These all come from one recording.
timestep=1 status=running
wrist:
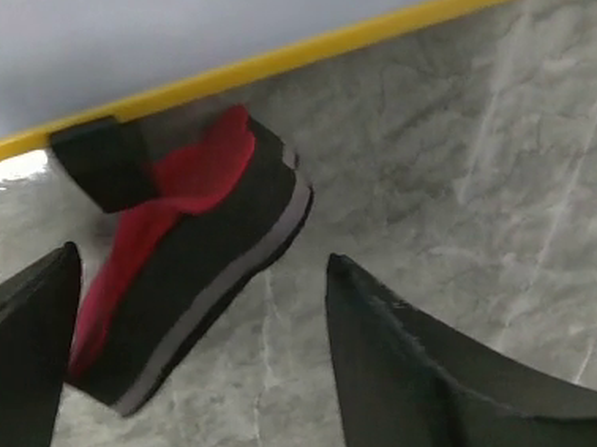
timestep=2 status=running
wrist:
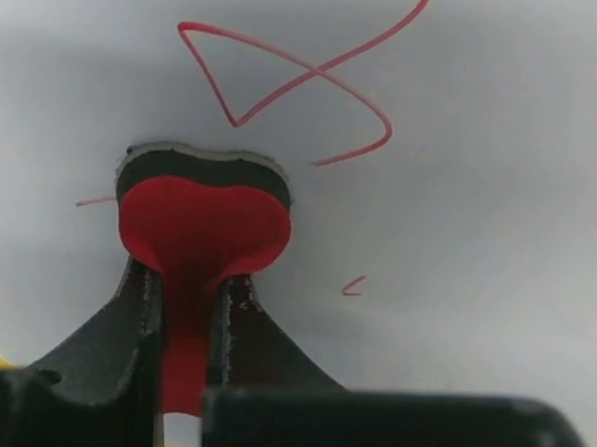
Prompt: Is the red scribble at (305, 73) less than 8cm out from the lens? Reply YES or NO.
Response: NO

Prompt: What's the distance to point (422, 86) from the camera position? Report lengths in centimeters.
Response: 12.6cm

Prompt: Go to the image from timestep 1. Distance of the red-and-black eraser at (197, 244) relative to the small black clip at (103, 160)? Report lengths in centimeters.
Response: 2.4cm

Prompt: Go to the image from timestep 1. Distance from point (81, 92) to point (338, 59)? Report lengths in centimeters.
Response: 6.4cm

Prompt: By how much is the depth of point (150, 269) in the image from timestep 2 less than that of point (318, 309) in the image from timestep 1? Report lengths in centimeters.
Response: 5.1cm

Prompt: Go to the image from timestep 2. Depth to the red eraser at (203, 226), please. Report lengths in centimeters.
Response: 12.5cm

